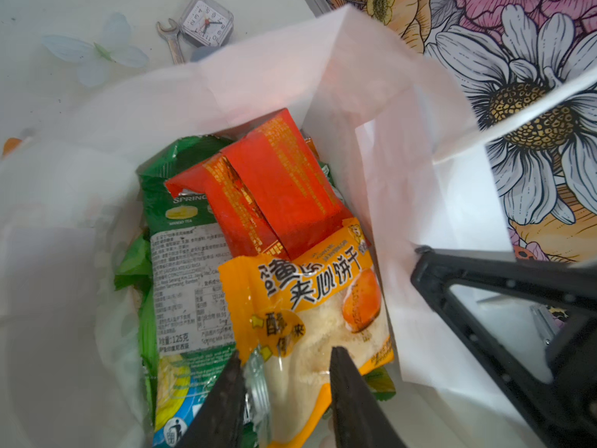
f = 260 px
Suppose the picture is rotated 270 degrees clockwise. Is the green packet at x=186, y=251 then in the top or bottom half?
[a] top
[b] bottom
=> [b]
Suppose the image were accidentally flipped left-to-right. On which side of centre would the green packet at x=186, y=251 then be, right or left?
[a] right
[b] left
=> [a]
